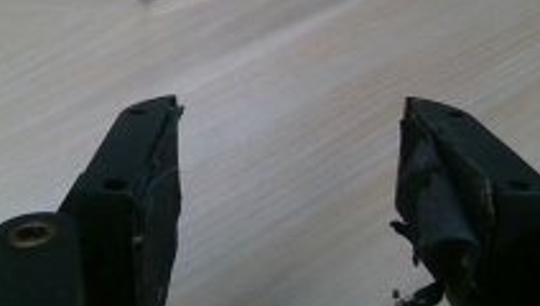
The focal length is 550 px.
Question: Out of pixel column 128, row 230 and pixel column 329, row 57, which one is the farther away? Use a full sentence.
Answer: Of pixel column 128, row 230 and pixel column 329, row 57, the more remote from the camera is pixel column 329, row 57.

Question: Compared to pixel column 355, row 276, how much farther from the lens is pixel column 490, row 82? Use a full sentence.
Answer: Along the optical axis, pixel column 490, row 82 is offset behind pixel column 355, row 276 by 37 mm.

Question: For this photo, is pixel column 436, row 159 or pixel column 6, row 258 closer to the camera? Use a full sentence.
Answer: Looking at pixel column 436, row 159 and pixel column 6, row 258, the camera sits closer to pixel column 6, row 258.

Question: Range to pixel column 141, row 44? Use a full sentence.
Answer: The picture puts pixel column 141, row 44 at a depth of 178 mm.

Question: Please compute the straight-line distance between pixel column 436, row 159 and pixel column 329, row 57. Use a full sentence.
Answer: The straight-line distance between pixel column 436, row 159 and pixel column 329, row 57 is 97 mm.

Question: If you stretched a string from pixel column 128, row 230 straight to pixel column 6, row 258, how long would it be? Use a full sentence.
Answer: Measured point to point, pixel column 128, row 230 and pixel column 6, row 258 are 15 mm apart.

